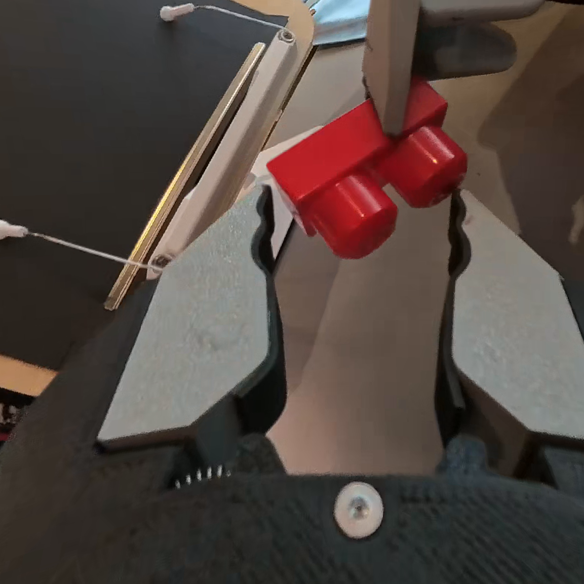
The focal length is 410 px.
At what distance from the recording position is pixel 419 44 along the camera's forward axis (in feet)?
0.47

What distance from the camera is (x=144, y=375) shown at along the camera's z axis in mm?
79

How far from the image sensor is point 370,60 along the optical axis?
12.2cm

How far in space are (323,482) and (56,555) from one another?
3.3 cm

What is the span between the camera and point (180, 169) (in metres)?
0.27

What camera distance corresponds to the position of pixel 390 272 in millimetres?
230

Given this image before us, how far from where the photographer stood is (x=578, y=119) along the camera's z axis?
165 mm

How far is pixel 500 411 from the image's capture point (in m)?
0.06

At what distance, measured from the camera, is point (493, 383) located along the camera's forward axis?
6.8cm

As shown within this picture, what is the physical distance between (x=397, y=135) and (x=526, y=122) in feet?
0.39

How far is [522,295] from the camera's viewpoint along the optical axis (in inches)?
3.17

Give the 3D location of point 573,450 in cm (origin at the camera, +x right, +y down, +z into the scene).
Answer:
(4.2, 2.3, 5.9)

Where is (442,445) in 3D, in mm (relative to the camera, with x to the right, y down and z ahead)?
(62, 60, 166)

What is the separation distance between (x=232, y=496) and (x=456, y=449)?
3.1 centimetres

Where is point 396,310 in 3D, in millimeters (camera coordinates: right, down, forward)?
(57, 9, 214)
